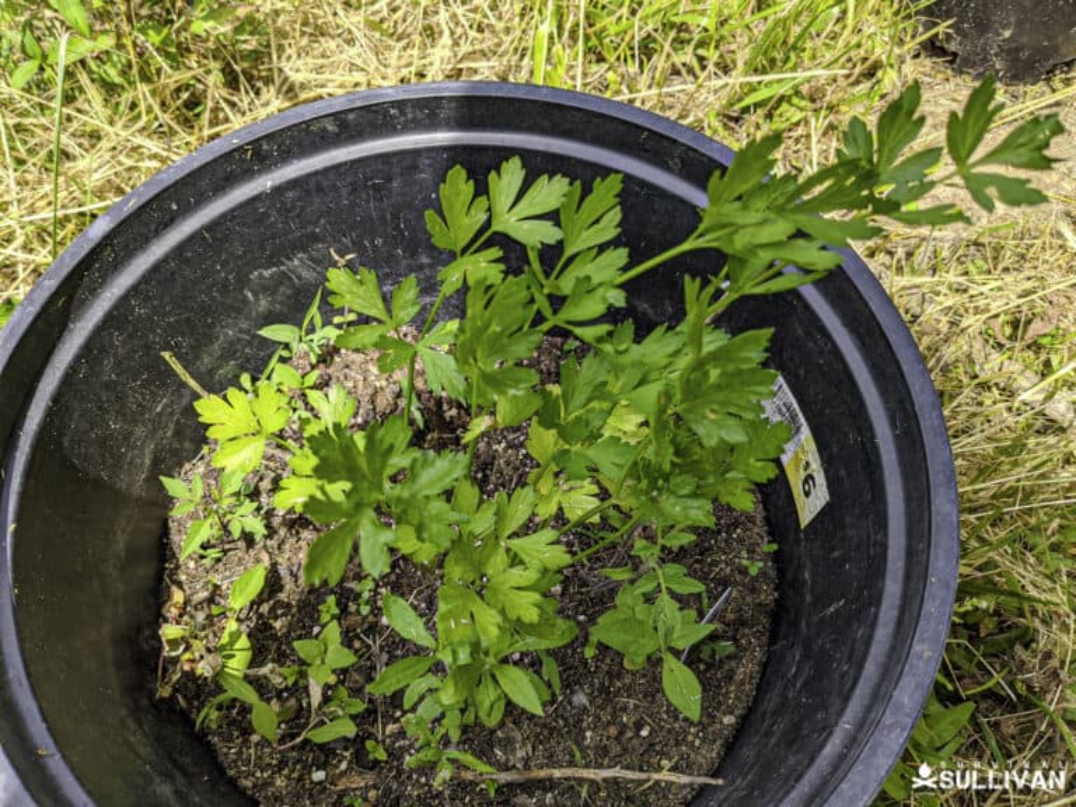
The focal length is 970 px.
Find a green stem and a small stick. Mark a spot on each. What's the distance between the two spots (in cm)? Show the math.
Green stem: at (58, 143), depth ~ 42.6 cm
Small stick: at (584, 774), depth ~ 38.9 cm
Offset across the image ~ 34.7 cm
Depth offset = 42.6 - 38.9 = 3.7 cm
Straight-line distance = sqrt(offset across the image**2 + depth offset**2) = sqrt(34.7**2 + 3.7**2) = 34.9 cm
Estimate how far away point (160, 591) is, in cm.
43.6
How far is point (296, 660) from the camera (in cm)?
42.4
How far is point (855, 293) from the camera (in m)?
0.368
